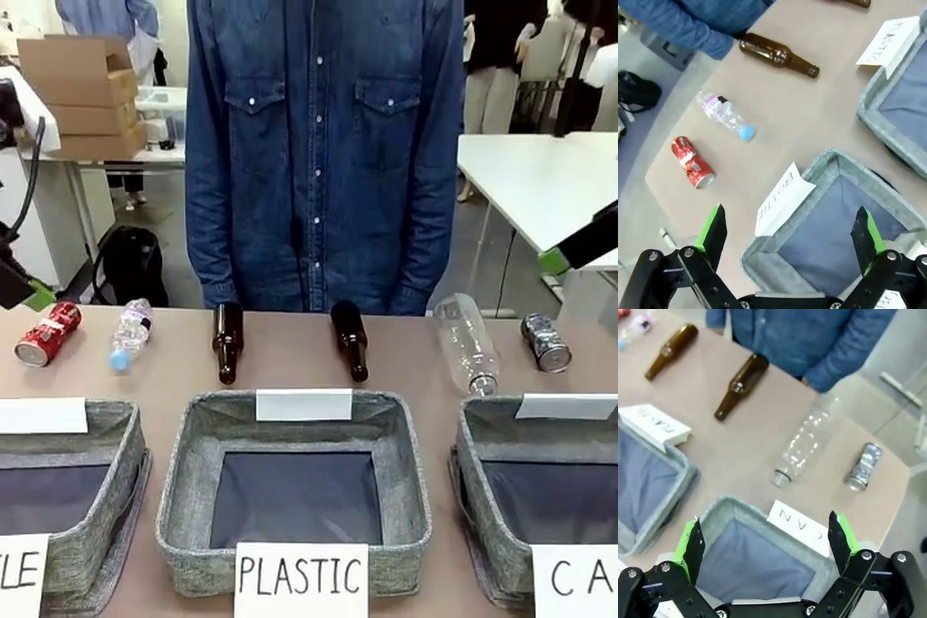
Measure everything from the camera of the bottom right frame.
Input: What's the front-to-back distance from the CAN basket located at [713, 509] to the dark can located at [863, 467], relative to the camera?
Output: Close to 11.8 cm.
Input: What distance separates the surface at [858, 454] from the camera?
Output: Looks like 55.9 cm.
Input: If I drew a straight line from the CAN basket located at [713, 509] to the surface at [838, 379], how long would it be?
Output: Roughly 46.8 cm.
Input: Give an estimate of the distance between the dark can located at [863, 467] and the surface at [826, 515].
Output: Estimated: 13.7 cm.
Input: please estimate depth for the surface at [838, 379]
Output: The depth is 59.9 cm.
